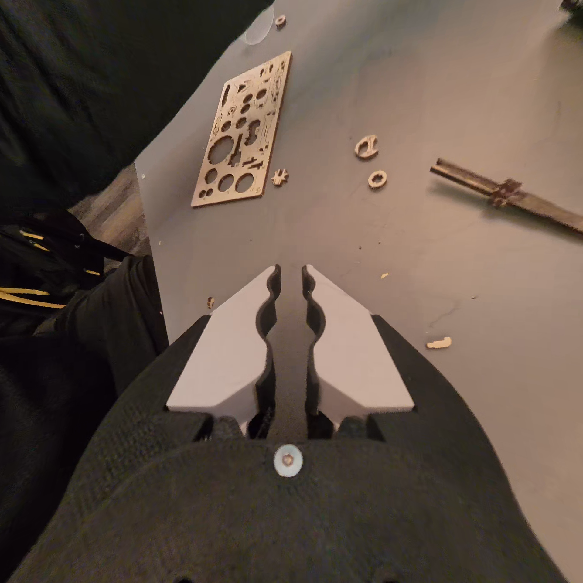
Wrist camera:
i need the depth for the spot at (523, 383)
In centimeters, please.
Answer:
11.1 cm
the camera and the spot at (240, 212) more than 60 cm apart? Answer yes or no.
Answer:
No
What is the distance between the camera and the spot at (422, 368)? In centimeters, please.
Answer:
7.4 cm
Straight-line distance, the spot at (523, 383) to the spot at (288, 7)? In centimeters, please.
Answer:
41.6 cm
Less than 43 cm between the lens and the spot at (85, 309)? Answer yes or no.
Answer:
Yes
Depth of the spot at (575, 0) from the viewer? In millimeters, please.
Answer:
131 mm
